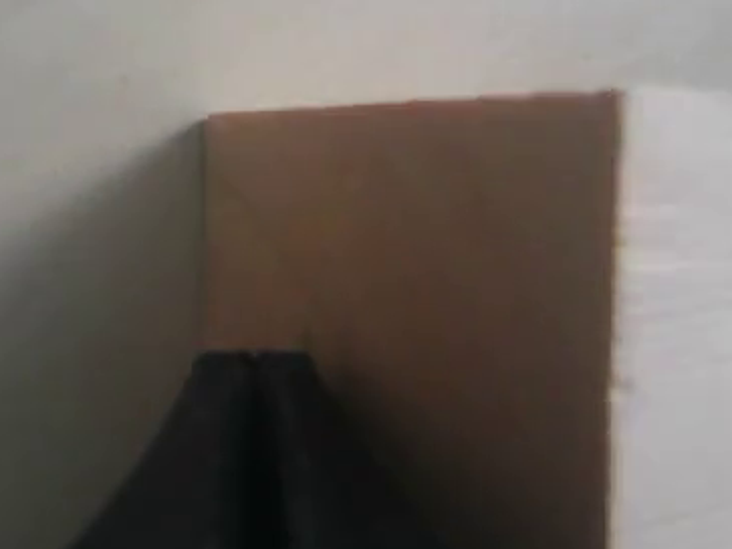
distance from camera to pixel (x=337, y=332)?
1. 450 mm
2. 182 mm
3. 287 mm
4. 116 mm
4.
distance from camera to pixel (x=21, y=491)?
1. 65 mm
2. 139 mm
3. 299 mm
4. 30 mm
2.
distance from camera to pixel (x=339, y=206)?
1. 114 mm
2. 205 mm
1.
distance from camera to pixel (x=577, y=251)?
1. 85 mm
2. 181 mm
1.
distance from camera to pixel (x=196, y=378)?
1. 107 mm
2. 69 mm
1.
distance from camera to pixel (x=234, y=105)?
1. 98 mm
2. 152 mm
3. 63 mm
2.
